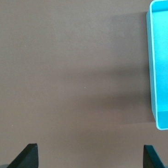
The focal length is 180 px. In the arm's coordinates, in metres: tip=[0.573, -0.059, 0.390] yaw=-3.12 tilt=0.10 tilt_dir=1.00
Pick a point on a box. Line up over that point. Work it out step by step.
Box: at (152, 65)
Spot straight below the gripper: (106, 78)
Error right in the picture ≈ 0.119 m
Error up in the picture ≈ 0.047 m
Picture right, in the arm's axes = (cos(yaw), sin(yaw)) = (cos(-3.12), sin(-3.12)) = (-1.000, -0.022)
Picture up, in the arm's axes = (-sin(yaw), cos(yaw)) = (0.022, -1.000)
Move = error right × picture right + error up × picture up = 0.119 × (-1.000, -0.022) + 0.047 × (0.022, -1.000) = (-0.118, -0.050) m
New position = tip + move = (0.573, -0.059) + (-0.118, -0.050) = (0.455, -0.109) m
Length of the move = √((-0.118)² + (-0.050)²) = 0.128 m
Lined up to begin with (within 0.02 m)? 0.128 ≥ 0.02, so no
